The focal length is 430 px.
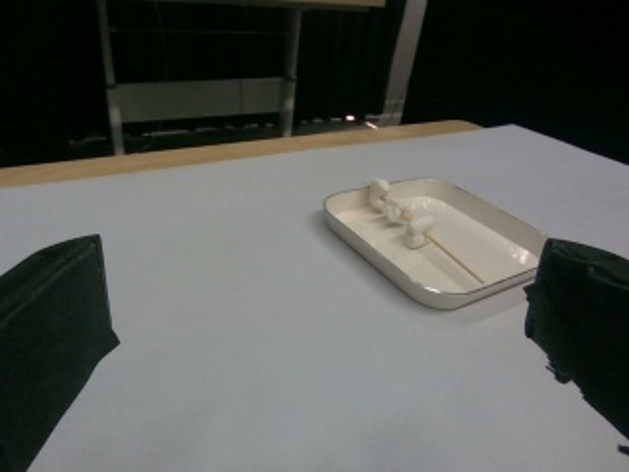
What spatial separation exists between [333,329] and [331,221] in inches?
4.36

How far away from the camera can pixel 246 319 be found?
25.9 centimetres

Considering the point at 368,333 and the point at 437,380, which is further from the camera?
the point at 368,333

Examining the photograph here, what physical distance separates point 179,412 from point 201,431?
0.050ft

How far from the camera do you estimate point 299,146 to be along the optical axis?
57.8 cm

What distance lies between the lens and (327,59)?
2342mm

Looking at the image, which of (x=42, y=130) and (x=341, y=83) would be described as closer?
(x=42, y=130)

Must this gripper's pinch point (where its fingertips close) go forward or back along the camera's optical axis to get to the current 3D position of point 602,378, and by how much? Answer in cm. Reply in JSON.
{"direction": "back", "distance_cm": 3.8}

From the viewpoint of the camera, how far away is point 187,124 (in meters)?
1.951

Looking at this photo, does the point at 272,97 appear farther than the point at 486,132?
Yes

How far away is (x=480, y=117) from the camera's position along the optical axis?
1.081 m

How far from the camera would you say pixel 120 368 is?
0.213m

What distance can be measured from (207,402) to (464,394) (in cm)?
13.6

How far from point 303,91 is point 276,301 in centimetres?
225.8

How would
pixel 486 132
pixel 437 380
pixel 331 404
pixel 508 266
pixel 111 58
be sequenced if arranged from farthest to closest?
pixel 111 58, pixel 486 132, pixel 508 266, pixel 437 380, pixel 331 404

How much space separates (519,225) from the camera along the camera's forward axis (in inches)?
14.72

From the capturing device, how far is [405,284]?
0.291m

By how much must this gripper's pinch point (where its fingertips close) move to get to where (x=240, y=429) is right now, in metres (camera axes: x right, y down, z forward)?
(-0.035, 0.084, 0.083)

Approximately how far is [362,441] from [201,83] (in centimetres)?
180.6

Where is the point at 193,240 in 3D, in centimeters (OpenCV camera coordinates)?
(-9.4, 0.4, 32.2)

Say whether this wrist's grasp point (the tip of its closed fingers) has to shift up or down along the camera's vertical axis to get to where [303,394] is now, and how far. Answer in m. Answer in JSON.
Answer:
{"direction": "down", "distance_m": 0.075}

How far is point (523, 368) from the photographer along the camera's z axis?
25.7cm

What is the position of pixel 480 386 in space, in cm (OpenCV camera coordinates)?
(9.0, 8.2, 24.1)

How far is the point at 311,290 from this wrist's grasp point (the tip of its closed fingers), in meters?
0.181

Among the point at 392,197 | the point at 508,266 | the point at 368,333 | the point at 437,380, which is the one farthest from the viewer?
the point at 392,197

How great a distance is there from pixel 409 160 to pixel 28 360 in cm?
50.5

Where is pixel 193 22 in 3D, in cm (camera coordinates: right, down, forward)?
(-49.7, -87.7, 169.9)
